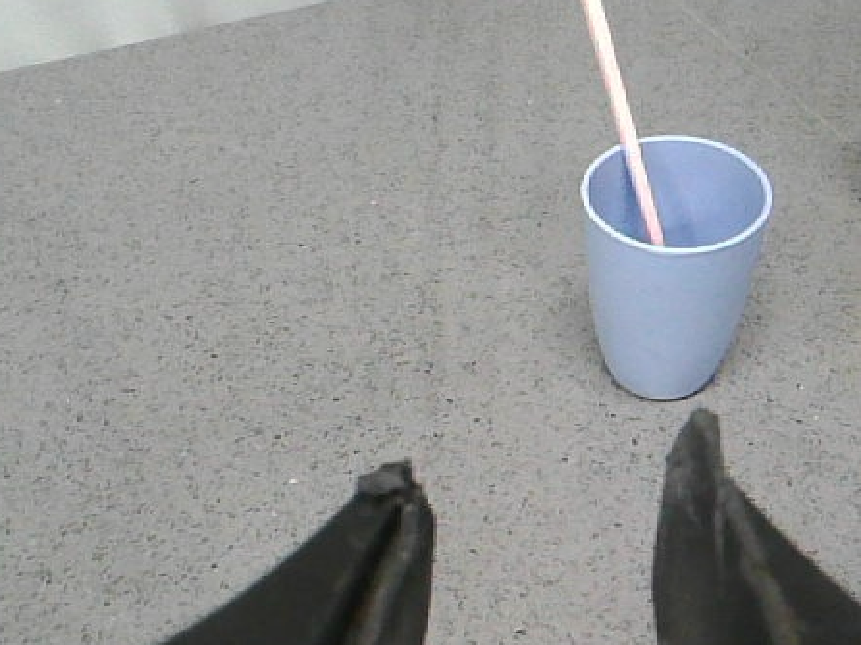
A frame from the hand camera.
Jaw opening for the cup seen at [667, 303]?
6.8 centimeters.
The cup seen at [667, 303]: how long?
11.8 centimeters.
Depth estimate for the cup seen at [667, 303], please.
38.2 centimeters.
